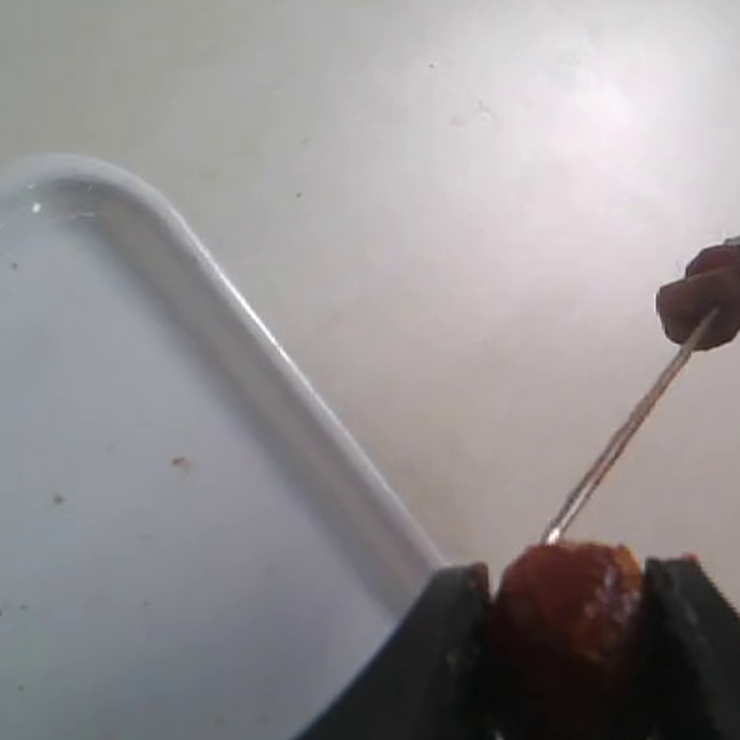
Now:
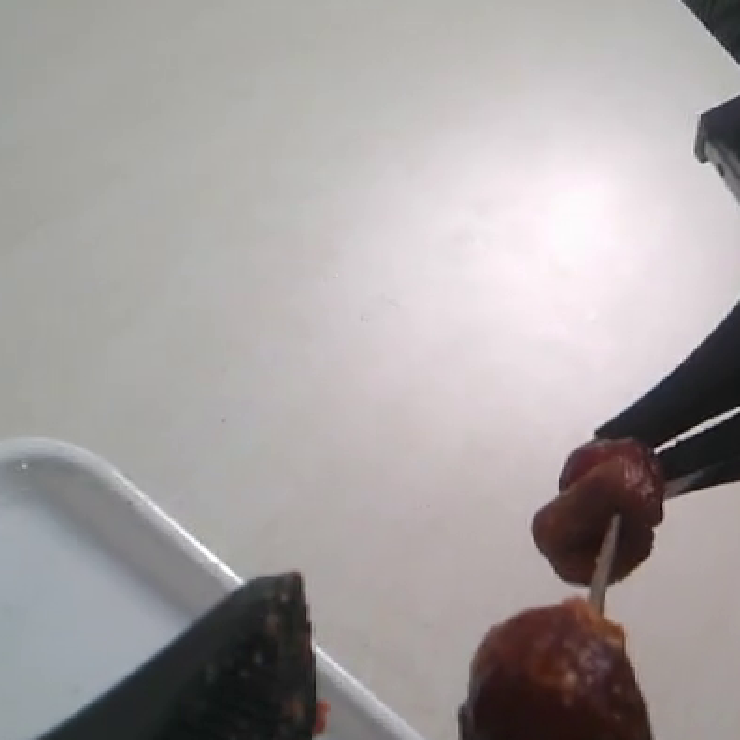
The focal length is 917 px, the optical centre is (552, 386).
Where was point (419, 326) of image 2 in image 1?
[511, 144]
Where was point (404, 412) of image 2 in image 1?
[483, 233]
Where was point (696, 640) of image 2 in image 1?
[723, 534]
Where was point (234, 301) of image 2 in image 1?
[327, 64]
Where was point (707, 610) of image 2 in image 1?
[739, 507]
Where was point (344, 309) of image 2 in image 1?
[439, 105]
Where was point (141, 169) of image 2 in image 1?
out of view
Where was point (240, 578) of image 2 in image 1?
[298, 368]
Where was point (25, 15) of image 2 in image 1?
out of view
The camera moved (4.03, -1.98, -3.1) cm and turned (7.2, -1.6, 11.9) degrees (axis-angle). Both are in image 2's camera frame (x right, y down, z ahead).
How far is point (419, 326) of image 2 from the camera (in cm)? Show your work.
Match in image 1: (511, 144)
Lens distortion: small
Without the rotation = (511, 144) rotated by (-7.2, 1.6, -11.9) degrees = (501, 274)
Shift in x = 501 − 419 = 82 px
Pixels from centre = 501 − 552 = -51 px
Depth = (focal length × move right − pixels from centre × move ahead) / shift = (917 × 4.03 − (-51) × (-3.1)) / 82 = (3695.51 − 158.1) / 82 = 3537.41 / 82 = 43.1 cm
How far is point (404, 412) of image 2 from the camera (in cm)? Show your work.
Match in image 1: (483, 233)
Lens distortion: small
Without the rotation = (483, 233) rotated by (-7.2, 1.6, -11.9) degrees = (491, 364)
Shift in x = 491 − 404 = 87 px
Pixels from centre = 491 − 552 = -61 px
Depth = (focal length × move right − pixels from centre × move ahead) / shift = (917 × 4.03 − (-61) × (-3.1)) / 87 = (3695.51 − 189.1) / 87 = 3506.41 / 87 = 40.3 cm
